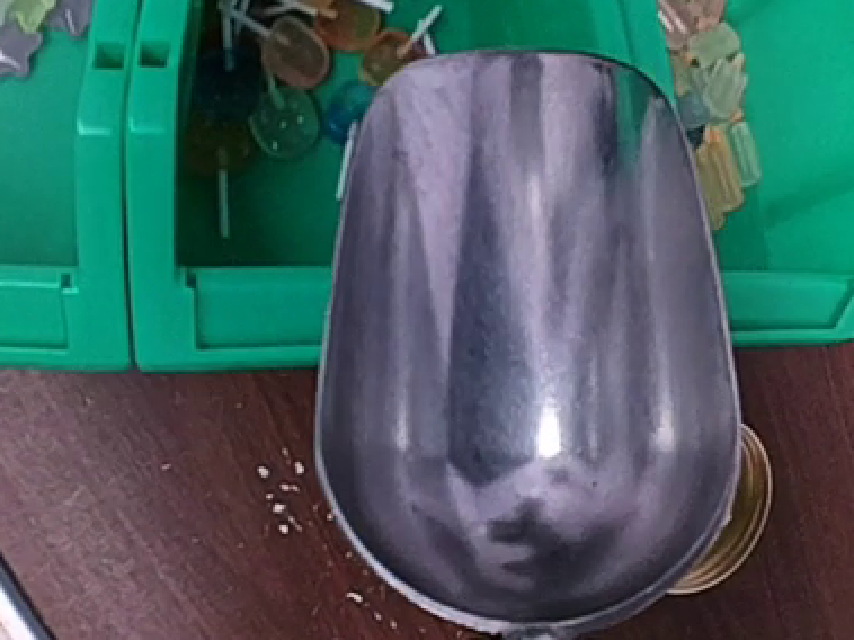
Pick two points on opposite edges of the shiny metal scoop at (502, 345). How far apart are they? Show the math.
Physical span ≈ 5.7 cm
Opposite edges: (325, 345), (728, 345)
Span in pixels = 728 - 325 = 403 px
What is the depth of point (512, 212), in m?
0.10
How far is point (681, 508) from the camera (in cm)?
9.5
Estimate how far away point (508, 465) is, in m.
0.09
